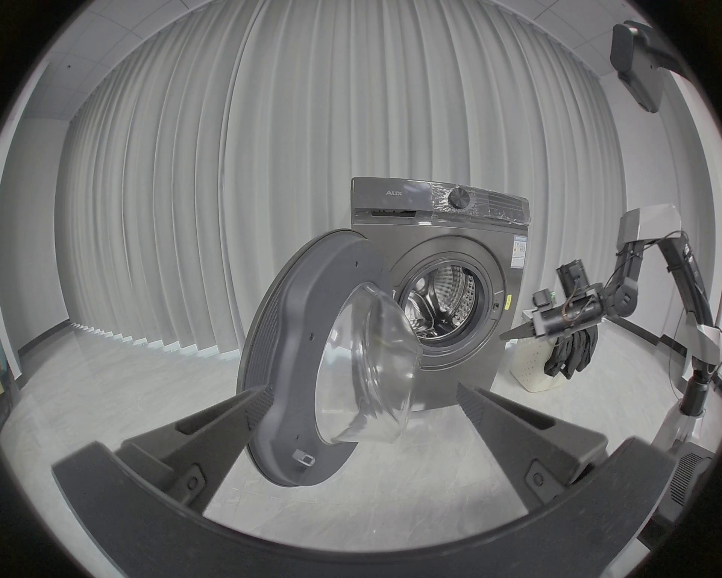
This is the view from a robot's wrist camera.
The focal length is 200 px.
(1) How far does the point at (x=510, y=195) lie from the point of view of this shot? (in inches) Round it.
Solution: Approximately 20 inches.
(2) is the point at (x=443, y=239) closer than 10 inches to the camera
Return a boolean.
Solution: False
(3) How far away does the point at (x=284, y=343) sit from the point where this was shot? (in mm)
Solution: Approximately 183 millimetres.
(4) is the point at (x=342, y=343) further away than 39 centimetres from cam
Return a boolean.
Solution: False
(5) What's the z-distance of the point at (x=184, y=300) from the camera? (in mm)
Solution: Approximately 941 millimetres.
